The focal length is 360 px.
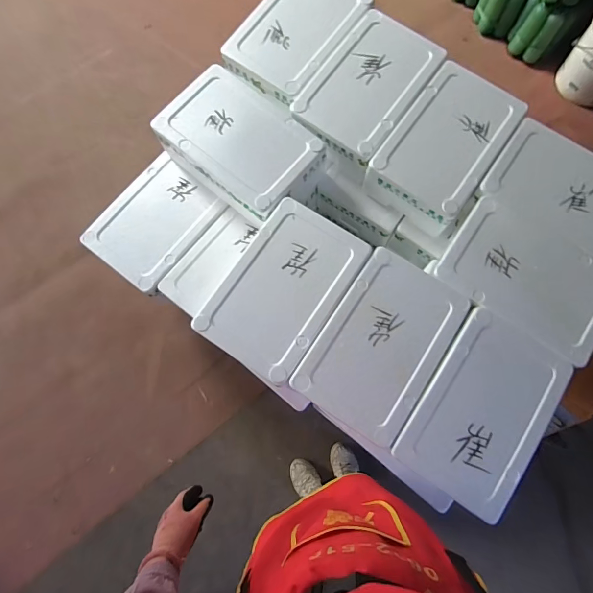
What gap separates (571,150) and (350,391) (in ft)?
2.875

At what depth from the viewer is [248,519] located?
1286mm

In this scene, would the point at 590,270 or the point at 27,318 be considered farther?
the point at 27,318

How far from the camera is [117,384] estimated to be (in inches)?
56.83

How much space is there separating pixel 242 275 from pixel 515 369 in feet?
2.326

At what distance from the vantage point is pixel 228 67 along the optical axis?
1111 mm

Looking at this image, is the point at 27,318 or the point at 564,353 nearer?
the point at 564,353

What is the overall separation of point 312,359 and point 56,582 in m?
1.187

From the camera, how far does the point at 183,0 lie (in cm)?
165.4

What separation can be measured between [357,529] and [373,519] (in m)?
0.083

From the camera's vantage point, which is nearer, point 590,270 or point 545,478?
point 590,270

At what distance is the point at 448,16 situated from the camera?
1.754 meters

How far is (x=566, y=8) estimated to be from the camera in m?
1.410

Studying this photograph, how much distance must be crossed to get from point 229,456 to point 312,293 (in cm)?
80.6

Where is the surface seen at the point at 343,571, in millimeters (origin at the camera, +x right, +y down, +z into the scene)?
(53, 311, 398)

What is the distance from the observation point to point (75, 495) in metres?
1.292

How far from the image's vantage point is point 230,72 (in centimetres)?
108.6

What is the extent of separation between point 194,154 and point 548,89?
1515mm

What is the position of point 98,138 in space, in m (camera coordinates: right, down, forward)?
(-0.928, -0.743, 1.795)

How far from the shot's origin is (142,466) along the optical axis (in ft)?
4.351

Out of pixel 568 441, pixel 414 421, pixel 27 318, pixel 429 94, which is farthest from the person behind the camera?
pixel 27 318

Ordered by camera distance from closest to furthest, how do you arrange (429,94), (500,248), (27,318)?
1. (500,248)
2. (429,94)
3. (27,318)

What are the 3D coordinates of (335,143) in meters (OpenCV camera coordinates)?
(0.112, -0.423, 1.023)
